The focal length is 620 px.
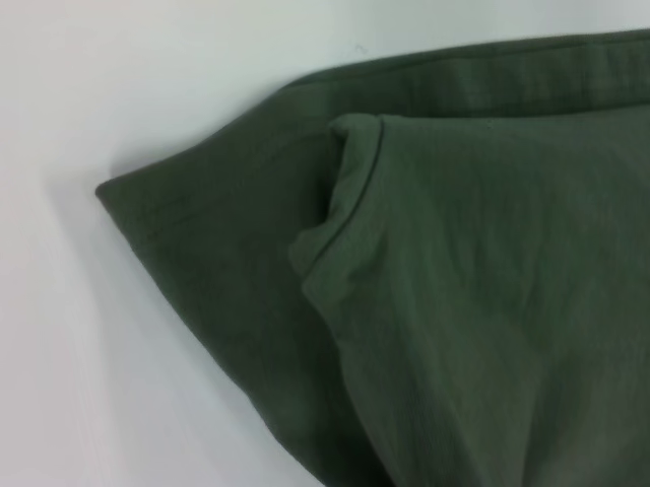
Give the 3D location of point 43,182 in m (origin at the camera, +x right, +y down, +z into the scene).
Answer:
(-0.082, -0.020, 0.186)

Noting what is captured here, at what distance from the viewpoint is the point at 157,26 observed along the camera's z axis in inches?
7.85

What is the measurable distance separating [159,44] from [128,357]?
0.100m

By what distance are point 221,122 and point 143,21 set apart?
38 millimetres

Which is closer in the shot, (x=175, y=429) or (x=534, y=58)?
(x=175, y=429)

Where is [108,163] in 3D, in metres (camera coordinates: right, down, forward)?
(-0.065, -0.026, 0.192)

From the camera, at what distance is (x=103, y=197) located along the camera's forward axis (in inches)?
7.53

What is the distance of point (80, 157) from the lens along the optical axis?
0.622ft

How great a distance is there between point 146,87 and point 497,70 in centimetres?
13.3

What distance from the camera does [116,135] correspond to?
0.194m

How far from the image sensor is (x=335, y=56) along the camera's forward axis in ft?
0.727

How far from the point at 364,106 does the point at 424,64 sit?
0.098 ft

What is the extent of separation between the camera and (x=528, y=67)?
24.6cm

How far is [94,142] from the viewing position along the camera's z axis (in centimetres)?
19.1

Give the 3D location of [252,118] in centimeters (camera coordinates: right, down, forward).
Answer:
(-2.2, -4.3, 20.7)

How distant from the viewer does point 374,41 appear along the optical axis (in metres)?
0.227

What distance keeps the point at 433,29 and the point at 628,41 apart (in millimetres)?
87

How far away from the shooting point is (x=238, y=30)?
8.24 inches

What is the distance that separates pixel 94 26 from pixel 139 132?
0.034 m

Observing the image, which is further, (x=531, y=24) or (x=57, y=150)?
(x=531, y=24)

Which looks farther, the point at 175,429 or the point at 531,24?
the point at 531,24
